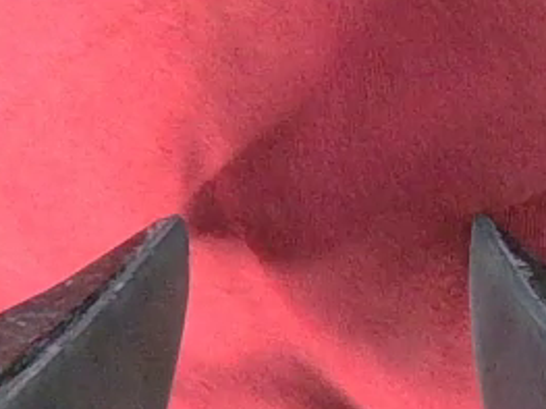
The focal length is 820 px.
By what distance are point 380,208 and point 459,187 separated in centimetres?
1.5

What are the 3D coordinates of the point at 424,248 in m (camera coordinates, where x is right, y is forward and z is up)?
(0.027, 0.145, -0.008)

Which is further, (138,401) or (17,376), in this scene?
(138,401)

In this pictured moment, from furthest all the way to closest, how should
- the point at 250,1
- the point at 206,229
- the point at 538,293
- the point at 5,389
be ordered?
the point at 206,229 → the point at 250,1 → the point at 538,293 → the point at 5,389

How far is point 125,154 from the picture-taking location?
0.514 ft

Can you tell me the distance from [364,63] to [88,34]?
5.1 centimetres

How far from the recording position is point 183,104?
0.147m

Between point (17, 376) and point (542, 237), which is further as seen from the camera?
point (542, 237)

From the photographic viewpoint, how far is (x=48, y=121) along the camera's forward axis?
6.31 inches

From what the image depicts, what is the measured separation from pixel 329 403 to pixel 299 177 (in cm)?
5.2

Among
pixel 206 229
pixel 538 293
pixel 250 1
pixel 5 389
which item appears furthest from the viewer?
pixel 206 229

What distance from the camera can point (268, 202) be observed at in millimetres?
150

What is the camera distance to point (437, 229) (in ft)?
0.468

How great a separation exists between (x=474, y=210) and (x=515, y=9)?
0.036 meters

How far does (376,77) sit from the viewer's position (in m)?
0.134

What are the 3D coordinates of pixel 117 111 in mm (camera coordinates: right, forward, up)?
(-28, 153, 17)

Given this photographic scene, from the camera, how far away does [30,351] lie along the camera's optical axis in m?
0.091

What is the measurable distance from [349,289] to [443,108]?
40mm

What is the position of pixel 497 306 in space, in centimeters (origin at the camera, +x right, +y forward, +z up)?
(3.2, 11.6, -1.5)

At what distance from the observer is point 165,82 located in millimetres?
147

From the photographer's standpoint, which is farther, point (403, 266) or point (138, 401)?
point (403, 266)

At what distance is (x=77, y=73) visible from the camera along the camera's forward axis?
153 mm

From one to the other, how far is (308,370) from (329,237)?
0.034m
